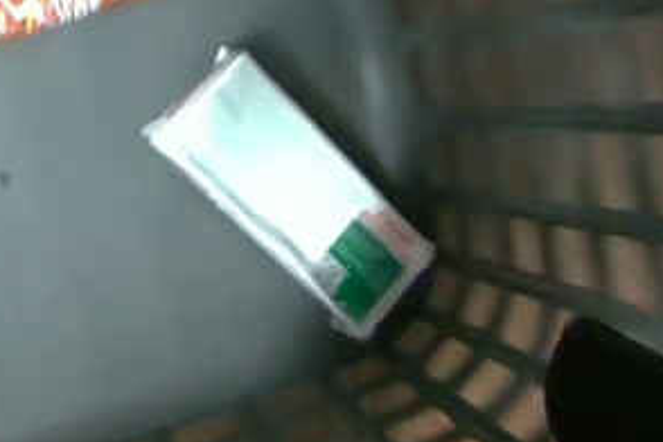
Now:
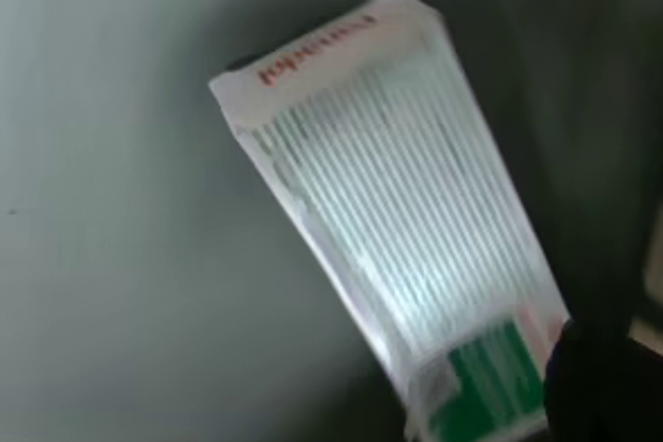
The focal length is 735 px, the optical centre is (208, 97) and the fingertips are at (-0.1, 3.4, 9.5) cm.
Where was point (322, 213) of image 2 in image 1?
[228, 183]
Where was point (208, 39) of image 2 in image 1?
[135, 109]
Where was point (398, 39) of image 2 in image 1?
[232, 74]
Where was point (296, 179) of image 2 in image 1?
[206, 166]
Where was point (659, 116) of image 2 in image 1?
[411, 75]
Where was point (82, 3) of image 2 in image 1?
[61, 109]
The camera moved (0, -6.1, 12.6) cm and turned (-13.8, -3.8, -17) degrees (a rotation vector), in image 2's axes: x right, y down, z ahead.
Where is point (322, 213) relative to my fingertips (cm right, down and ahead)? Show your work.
In image 1: (228, 183)
Lens distortion: small
Without the rotation = (228, 183) rotated by (13.8, 3.8, 17) degrees = (277, 17)
Shift in y = 17 - 213 = -196 px
Pixels from centre = 17 - 97 = -80 px
Depth = (focal length * move down - pixels from centre * move ahead) / shift = (735 * (-6.1) - (-80) * 12.6) / (-196) = (-4483.5 - (-1008)) / (-196) = -3475.5 / (-196) = 17.7 cm
Right of the camera = (x - centre x) * depth / focal length = (322 - 208) * 17.7 / 735 = 2.7 cm
Down from the camera = (y - centre y) * depth / focal length = (213 - 97) * 17.7 / 735 = 2.8 cm
From the fingertips = (right, down, depth) - fingertips = (2.7, 2.8, 17.7) - (-0.1, 3.4, 9.5) = (2.8, -0.6, 8.2) cm
If I closed now, would that point be between the fingertips? no
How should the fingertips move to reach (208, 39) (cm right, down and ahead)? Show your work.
In image 1: (135, 109)
Lens distortion: small
Without the rotation = (135, 109) rotated by (13.8, 3.8, 17) degrees = (208, -83)
Shift in y = -83 - 39 = -122 px
Pixels from centre = -83 - 97 = -180 px
Depth = (focal length * move down - pixels from centre * move ahead) / shift = (735 * (-6.1) - (-180) * 12.6) / (-122) = (-4483.5 - (-2268)) / (-122) = -2215.5 / (-122) = 18.2 cm
Right of the camera = (x - centre x) * depth / focal length = (208 - 208) * 18.2 / 735 = 0.0 cm
Down from the camera = (y - centre y) * depth / focal length = (39 - 97) * 18.2 / 735 = -1.4 cm
From the fingertips = (right, down, depth) - fingertips = (0.0, -1.4, 18.2) - (-0.1, 3.4, 9.5) = (0.1, -4.8, 8.7) cm
If I closed now, would that point be between the fingertips? no
